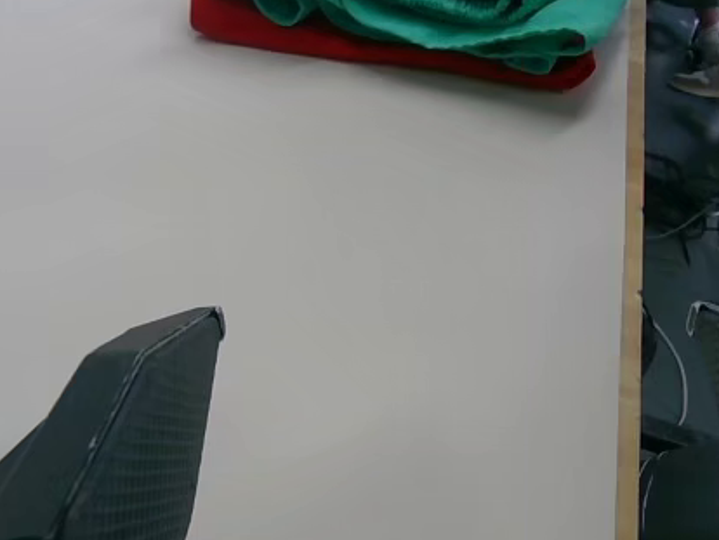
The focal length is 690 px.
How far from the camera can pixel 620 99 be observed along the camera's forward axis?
0.37m

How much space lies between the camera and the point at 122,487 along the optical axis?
0.07 meters

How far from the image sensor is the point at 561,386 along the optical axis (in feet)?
0.73

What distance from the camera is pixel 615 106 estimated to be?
1.182 ft

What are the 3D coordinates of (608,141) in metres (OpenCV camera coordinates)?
(0.123, -0.063, 0.333)

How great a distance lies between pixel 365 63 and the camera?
36.5 cm

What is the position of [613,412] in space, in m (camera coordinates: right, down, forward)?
(0.082, 0.046, 0.217)

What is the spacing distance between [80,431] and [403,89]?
0.31 m

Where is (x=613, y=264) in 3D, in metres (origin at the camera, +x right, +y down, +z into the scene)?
(0.101, -0.002, 0.269)

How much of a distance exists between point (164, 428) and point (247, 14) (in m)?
0.32

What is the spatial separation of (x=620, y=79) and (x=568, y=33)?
0.261 feet

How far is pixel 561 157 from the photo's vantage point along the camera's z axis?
318 mm

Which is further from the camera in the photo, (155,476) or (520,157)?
(520,157)

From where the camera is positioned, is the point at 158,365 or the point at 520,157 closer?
the point at 158,365

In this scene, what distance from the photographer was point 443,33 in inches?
13.46

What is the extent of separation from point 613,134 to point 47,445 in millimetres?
328

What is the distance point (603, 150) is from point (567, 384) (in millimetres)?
150

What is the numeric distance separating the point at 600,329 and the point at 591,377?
24 mm

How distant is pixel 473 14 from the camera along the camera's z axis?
0.34 meters

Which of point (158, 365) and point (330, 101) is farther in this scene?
point (330, 101)

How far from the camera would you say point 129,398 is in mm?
69
